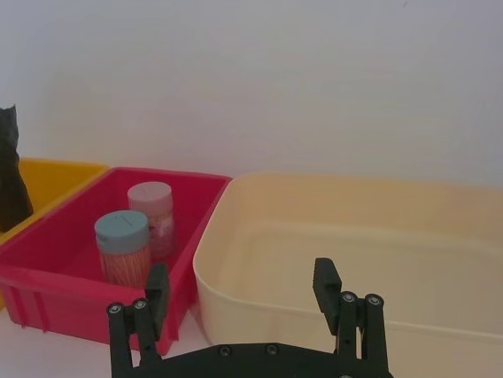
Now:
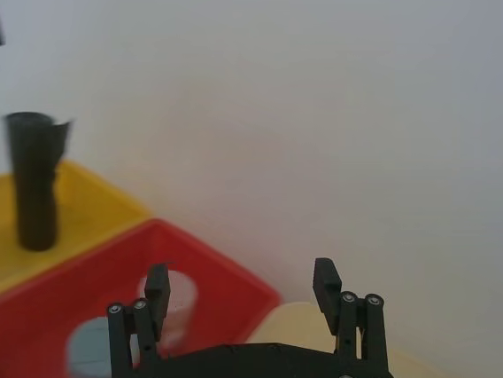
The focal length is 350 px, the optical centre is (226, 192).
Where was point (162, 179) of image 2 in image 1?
[127, 140]
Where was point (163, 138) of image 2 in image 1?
[116, 105]
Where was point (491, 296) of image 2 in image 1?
[381, 106]
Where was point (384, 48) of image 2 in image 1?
out of view
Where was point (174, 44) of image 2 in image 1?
[102, 22]
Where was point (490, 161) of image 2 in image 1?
[345, 16]
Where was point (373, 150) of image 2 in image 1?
[275, 40]
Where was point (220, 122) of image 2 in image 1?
[160, 69]
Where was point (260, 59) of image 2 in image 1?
[175, 6]
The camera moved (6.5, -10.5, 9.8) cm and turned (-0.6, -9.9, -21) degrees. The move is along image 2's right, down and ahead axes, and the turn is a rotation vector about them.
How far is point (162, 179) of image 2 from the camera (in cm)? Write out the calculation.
In image 1: (127, 140)
Lens distortion: small
Without the rotation = (127, 140) rotated by (0.6, 9.9, 21) degrees = (213, 117)
Shift in y = 117 - 179 = -62 px
Pixels from centre = 117 - 192 = -75 px
Depth = (focal length * move down - pixels from centre * move ahead) / shift = (350 * (-10.5) - (-75) * 9.8) / (-62) = (-3675 - (-735)) / (-62) = -2940 / (-62) = 47.4 cm
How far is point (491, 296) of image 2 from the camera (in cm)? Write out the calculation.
In image 1: (381, 106)
Lens distortion: small
Without the rotation = (381, 106) rotated by (0.6, 9.9, 21) degrees = (484, 173)
Shift in y = 173 - 296 = -123 px
Pixels from centre = 173 - 192 = -19 px
Depth = (focal length * move down - pixels from centre * move ahead) / shift = (350 * (-10.5) - (-19) * 9.8) / (-123) = (-3675 - (-186.2)) / (-123) = -3488.8 / (-123) = 28.4 cm
